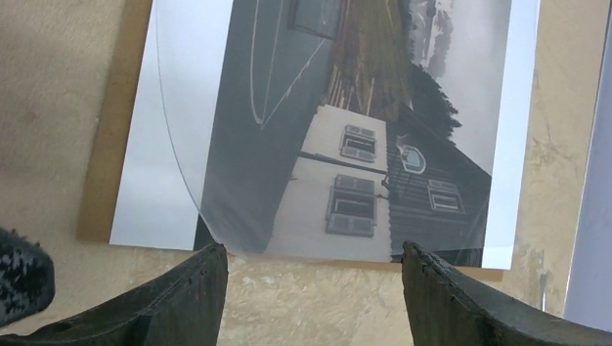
Camera-to-spot at pixel (505, 324) range? Measure in cm. 7.4 centimetres
depth from camera for the spot at pixel (460, 62)
Measure in cm. 30.6 centimetres
Can you tell me whether the spot at pixel (447, 99) or the spot at pixel (187, 224) is closer to the camera? the spot at pixel (187, 224)
what depth is the spot at pixel (169, 209) at
Measure in cm. 20.0 centimetres
How far is the spot at pixel (115, 189) from where the picture was taken? Measure in cm. 18.9 centimetres
How far back from the lens is the spot at pixel (264, 208)? Measure in cm. 22.6 centimetres
